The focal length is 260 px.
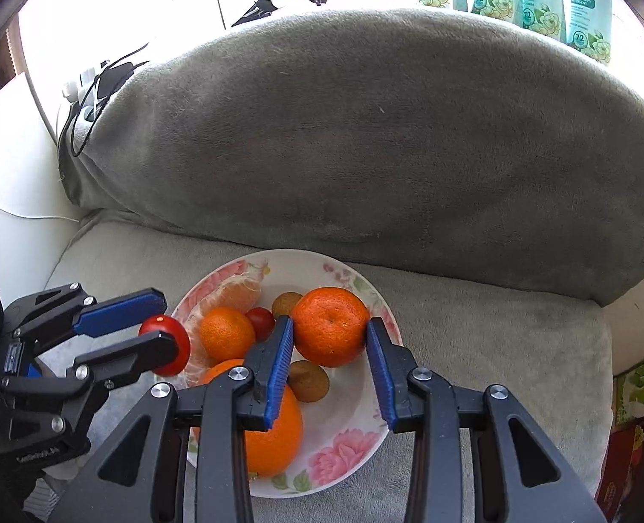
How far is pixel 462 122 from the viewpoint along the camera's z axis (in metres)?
0.102

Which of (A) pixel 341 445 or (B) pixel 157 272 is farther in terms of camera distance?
(B) pixel 157 272

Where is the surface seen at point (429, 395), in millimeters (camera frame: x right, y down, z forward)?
(32, 41, 67)

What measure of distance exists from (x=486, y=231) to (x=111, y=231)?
498 mm

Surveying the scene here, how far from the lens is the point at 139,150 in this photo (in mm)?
171

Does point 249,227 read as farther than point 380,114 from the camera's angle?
Yes

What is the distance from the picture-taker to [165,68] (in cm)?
11.9

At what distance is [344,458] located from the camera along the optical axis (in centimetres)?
11.7

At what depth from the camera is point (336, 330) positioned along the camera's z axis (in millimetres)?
114

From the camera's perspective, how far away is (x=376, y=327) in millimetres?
111

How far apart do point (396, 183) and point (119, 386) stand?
180 millimetres

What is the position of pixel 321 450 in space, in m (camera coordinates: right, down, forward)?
(-0.001, 0.113, 0.127)

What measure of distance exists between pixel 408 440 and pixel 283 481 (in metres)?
0.083

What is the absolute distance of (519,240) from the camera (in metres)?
0.143

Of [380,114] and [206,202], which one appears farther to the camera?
[206,202]

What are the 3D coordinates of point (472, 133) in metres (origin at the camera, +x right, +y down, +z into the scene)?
(0.075, -0.064, 0.105)

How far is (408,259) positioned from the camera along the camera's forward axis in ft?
0.674

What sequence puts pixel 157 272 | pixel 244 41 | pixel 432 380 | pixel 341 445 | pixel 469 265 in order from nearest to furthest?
pixel 432 380 < pixel 244 41 < pixel 341 445 < pixel 469 265 < pixel 157 272

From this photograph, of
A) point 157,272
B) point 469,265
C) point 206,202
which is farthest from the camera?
point 157,272

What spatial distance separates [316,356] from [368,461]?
9.3 cm

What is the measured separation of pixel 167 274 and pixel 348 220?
20.5 centimetres

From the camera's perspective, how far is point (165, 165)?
0.582ft

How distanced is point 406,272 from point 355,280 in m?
0.060
